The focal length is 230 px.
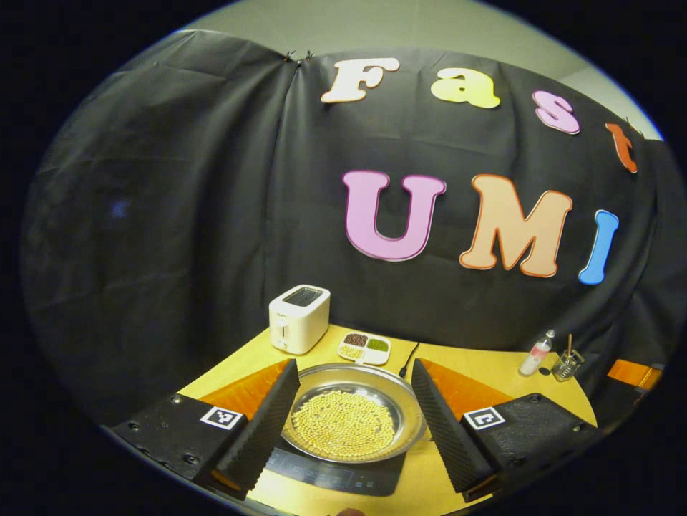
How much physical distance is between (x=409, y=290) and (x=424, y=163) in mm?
426

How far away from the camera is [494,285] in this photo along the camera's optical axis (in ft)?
1.834

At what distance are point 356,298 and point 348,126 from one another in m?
0.648

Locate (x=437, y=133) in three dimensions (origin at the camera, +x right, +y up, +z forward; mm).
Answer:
(267, 415, 535)

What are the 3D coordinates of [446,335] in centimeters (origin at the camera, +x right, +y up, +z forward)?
(33.0, -28.1, 64.4)

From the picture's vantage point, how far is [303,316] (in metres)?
0.551

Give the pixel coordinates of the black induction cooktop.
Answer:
[334, 474]

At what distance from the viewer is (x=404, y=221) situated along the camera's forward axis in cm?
62.3

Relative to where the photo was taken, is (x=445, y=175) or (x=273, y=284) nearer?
(x=445, y=175)

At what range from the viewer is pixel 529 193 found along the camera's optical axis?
45.3cm

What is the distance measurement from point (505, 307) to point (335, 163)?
2.427ft

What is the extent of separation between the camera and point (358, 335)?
691mm

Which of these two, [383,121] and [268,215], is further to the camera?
[268,215]

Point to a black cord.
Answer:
(405, 368)

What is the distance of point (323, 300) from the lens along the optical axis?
0.660 m

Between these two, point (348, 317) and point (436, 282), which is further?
point (348, 317)

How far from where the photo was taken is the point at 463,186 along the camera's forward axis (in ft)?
1.738

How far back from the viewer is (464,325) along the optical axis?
61.9cm

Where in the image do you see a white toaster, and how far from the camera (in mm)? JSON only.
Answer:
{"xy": [299, 318], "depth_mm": 545}

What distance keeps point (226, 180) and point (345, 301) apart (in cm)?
59.3

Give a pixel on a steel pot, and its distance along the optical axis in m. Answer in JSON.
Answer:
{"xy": [350, 421], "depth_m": 0.315}
